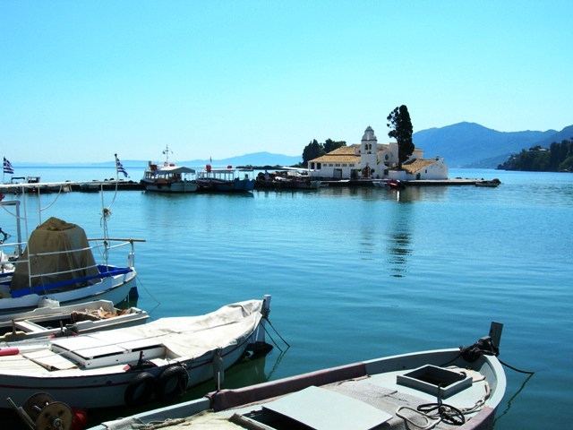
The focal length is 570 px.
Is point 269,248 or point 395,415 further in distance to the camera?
point 269,248

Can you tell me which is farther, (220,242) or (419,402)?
(220,242)

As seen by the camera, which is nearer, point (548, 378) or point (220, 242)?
point (548, 378)

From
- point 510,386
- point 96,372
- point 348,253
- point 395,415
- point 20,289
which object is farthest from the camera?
point 348,253

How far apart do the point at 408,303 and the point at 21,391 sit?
14.2 meters

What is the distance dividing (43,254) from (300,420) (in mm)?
11703

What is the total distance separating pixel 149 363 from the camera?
38.4 feet

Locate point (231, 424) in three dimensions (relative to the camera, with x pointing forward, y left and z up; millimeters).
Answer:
(8766, 846, -3211)

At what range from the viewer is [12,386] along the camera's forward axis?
10.3 metres

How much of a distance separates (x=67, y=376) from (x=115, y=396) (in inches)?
43.5

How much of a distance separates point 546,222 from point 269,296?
4449cm

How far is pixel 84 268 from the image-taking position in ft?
58.2

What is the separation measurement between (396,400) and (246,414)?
2.63 m

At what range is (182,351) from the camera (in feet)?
41.2

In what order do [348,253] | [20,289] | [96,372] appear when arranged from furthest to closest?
[348,253], [20,289], [96,372]

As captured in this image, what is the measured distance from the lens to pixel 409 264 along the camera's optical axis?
29.2 meters

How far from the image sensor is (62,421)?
383 inches

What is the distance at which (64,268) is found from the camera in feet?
58.8

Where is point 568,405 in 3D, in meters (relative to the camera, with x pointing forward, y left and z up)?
(12.68, -6.26, -4.23)

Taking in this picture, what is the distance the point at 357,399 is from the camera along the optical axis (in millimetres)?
9836

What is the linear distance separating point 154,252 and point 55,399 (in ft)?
73.8

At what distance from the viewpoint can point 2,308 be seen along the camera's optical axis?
15.5 metres

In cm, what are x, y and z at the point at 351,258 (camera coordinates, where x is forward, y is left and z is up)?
(3081, -350, -234)
